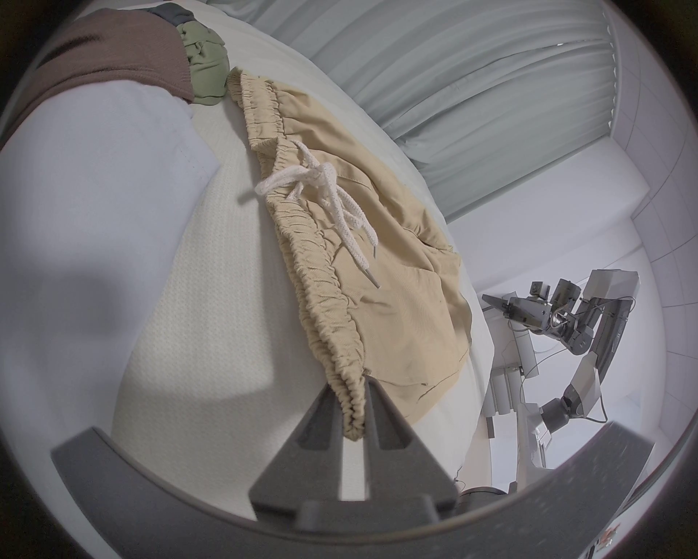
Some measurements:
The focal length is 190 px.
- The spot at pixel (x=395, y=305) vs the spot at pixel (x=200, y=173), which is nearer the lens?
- the spot at pixel (x=200, y=173)
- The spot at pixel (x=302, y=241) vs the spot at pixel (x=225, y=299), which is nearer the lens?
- the spot at pixel (x=225, y=299)
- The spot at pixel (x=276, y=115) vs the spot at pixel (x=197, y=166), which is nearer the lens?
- the spot at pixel (x=197, y=166)
